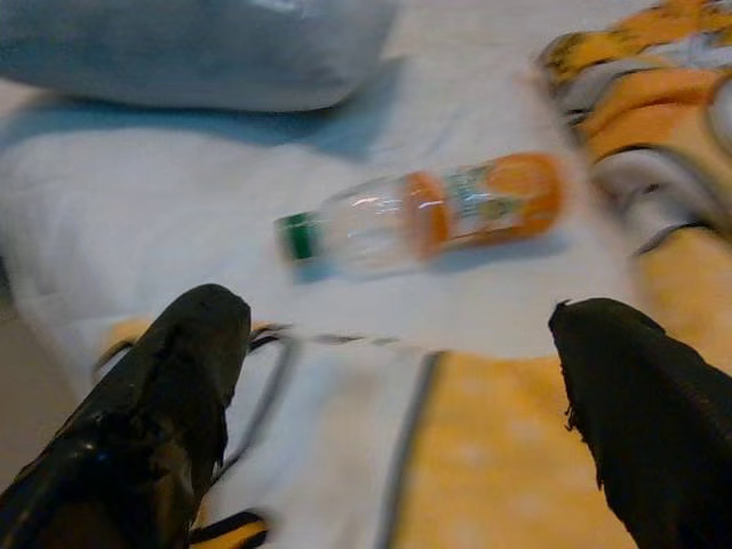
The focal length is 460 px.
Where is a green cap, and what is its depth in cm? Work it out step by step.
Pixel: (299, 229)
Endpoints: (296, 215), (306, 259)
Size in pixels = sqrt((306 - 296)**2 + (259 - 215)**2) = 45 px
Actual size ~ 2.7 cm
Depth = focal length * actual size / size in pixels = 460 * 2.7 / 45 = 27.6 cm
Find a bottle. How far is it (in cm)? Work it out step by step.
Pixel: (384, 225)
Endpoints: (283, 245), (560, 190)
Size in pixels = sqrt((560 - 283)**2 + (245 - 190)**2) = 282 px
Actual size ~ 17.5 cm
Depth = focal length * actual size / size in pixels = 460 * 17.5 / 282 = 28.5 cm
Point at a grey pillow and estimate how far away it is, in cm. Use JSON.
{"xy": [212, 54], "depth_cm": 39.0}
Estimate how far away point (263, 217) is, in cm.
34.8
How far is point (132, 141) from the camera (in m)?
0.438
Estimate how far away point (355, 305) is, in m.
0.276
